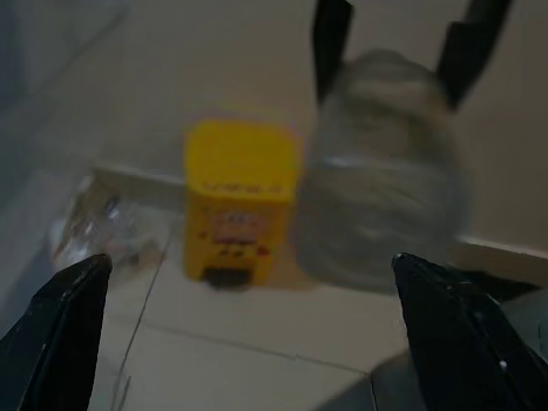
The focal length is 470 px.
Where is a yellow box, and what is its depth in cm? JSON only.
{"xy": [242, 196], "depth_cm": 86.5}
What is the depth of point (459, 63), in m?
0.198
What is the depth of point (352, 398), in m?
0.286
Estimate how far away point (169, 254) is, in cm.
108.5
